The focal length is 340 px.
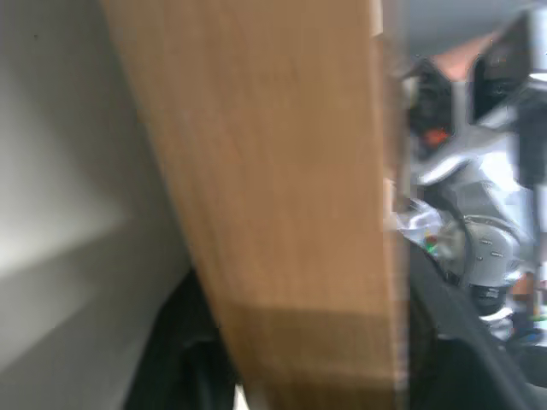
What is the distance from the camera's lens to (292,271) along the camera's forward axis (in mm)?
55

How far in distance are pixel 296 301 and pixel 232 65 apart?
0.040 metres

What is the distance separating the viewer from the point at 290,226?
2.11 inches

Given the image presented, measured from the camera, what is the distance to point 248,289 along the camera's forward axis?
5.8cm

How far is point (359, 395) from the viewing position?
0.198 ft

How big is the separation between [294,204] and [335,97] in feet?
0.058

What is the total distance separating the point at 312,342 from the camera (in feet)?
0.192

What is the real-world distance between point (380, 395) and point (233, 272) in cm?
3.5

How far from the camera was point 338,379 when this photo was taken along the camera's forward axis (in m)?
0.060

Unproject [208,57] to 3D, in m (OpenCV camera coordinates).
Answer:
(-0.010, -0.024, 0.053)

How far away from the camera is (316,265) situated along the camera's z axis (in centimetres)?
5.5

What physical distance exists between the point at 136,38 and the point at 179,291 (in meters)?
0.048

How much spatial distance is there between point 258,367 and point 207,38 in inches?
2.28

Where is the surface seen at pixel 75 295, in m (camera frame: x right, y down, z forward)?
(-0.039, 0.018, 0.066)

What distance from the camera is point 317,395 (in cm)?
6.2

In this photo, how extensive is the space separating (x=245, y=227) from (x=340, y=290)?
0.019m

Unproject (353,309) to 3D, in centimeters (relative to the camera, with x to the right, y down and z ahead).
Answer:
(1.3, 1.7, 5.6)

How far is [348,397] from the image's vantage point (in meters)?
0.061
